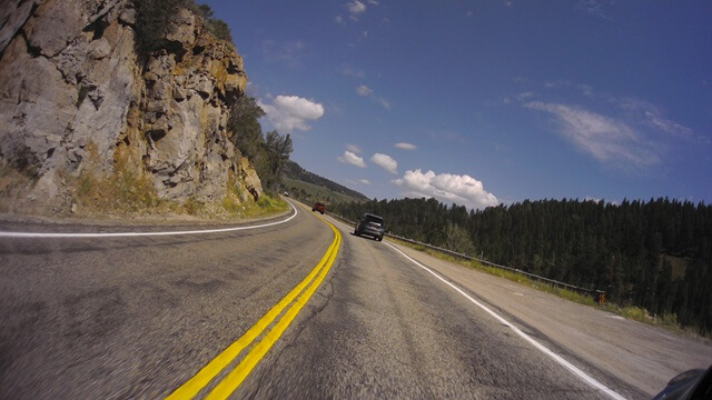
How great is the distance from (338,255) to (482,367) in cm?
959

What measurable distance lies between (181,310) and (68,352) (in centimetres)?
145

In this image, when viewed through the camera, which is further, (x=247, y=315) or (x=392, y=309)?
(x=392, y=309)

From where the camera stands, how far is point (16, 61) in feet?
33.4

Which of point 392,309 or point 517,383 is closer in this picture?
point 517,383

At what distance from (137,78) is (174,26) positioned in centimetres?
395

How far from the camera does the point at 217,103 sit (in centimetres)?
2431

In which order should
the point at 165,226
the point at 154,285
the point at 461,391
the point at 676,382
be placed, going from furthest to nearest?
the point at 165,226
the point at 154,285
the point at 461,391
the point at 676,382

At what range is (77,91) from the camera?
474 inches

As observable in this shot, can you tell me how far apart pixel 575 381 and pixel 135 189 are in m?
16.1

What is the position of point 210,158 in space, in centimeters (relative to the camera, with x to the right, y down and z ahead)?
(-914, -263, 2352)

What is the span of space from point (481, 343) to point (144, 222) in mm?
10566

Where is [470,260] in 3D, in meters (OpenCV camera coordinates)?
(7.85, 4.18, 25.72)

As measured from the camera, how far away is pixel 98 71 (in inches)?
520

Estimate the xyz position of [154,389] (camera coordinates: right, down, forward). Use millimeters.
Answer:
(-1328, 1248, 2457)

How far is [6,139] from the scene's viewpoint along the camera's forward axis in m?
9.52

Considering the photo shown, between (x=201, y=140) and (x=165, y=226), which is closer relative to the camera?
(x=165, y=226)

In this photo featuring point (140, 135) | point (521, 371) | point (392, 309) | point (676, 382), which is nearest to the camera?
point (676, 382)

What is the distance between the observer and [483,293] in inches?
414

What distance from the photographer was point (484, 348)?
4867 mm

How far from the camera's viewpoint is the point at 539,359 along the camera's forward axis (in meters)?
4.74

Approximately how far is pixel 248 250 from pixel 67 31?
29.9 ft

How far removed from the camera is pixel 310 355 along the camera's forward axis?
11.8ft
